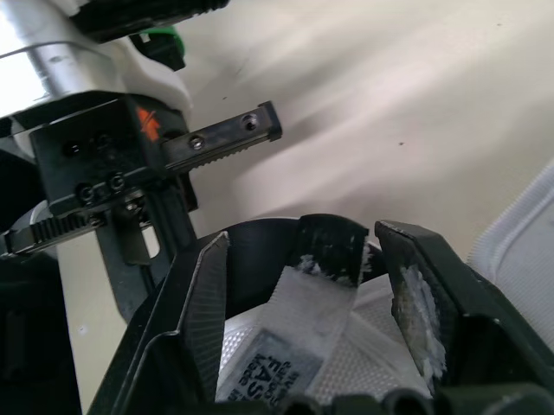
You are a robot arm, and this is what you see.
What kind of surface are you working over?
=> A pale, cream-coloured tabletop
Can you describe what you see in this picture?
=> Black gripper jaws are around a small white packet with dark printing, above a pale surface, with another black and white mechanical device at the left.
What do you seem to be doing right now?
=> Apparently handling a small white packet with the gripper.
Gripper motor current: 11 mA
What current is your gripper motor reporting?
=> 11 mA
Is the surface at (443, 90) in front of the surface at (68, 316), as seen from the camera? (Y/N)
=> Y
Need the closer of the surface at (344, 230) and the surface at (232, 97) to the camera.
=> the surface at (344, 230)
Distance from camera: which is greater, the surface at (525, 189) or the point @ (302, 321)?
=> the surface at (525, 189)
